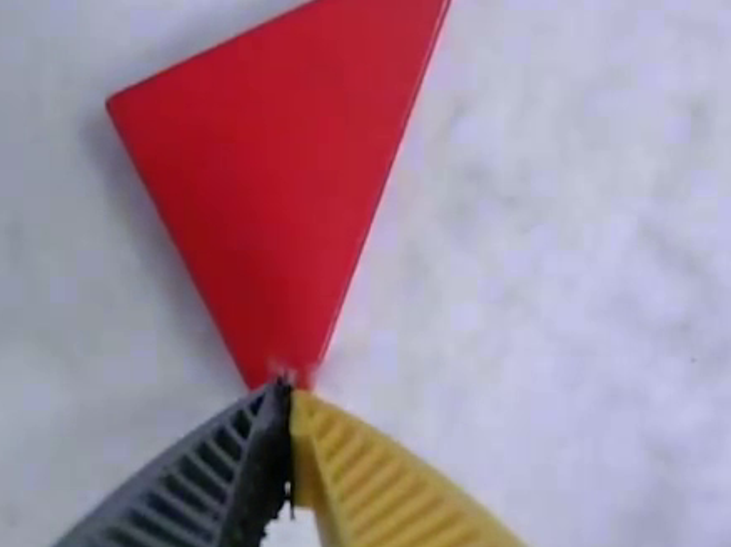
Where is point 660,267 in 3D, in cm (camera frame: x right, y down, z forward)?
(5.3, -0.1, 13.7)

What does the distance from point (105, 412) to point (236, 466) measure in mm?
45

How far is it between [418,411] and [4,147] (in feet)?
0.289

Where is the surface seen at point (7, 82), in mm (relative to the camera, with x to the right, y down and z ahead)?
(-63, -34, 132)

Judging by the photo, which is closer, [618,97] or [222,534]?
[222,534]

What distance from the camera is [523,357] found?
13.8cm

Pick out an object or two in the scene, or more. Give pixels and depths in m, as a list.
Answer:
- red triangle (286,152): 0.125 m

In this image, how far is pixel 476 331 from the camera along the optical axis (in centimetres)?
13.7

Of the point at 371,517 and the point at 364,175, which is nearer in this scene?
the point at 371,517

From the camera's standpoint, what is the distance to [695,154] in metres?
0.136

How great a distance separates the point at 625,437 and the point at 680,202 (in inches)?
1.72

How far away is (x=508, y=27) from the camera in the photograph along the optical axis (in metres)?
0.133

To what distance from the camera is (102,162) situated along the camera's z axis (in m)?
0.133

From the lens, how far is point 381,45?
127 mm

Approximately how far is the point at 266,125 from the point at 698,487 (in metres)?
0.102

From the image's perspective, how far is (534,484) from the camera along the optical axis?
140mm

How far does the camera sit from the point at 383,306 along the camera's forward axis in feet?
0.448
